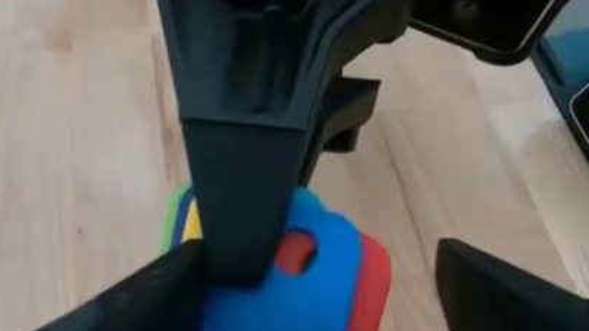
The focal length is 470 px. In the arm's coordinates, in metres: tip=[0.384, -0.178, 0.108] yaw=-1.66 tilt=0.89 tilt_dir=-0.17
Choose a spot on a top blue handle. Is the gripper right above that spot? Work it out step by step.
Top blue handle: pixel (296, 305)
Going straight down, the gripper lands at: (321, 267)
Error right in the image ≈ -0.007 m
Error up in the image ≈ -0.012 m
Image right, in the arm's axes = (cos(yaw), sin(yaw)) = (cos(-1.66), sin(-1.66)) = (-0.089, -0.996)
Image up, in the arm's axes = (-sin(yaw), cos(yaw)) = (0.996, -0.089)
Move = error right × image right + error up × image up = -0.007 × (-0.089, -0.996) + (-0.012) × (0.996, -0.089) = (-0.011, 0.008) m
Target = tip + move = (0.384, -0.178) + (-0.011, 0.008) = (0.373, -0.170) m
Length of the move = √((-0.011)² + 0.008²) = 0.014 m
Lined up (within 0.02 m)? 0.014 < 0.02, so yes
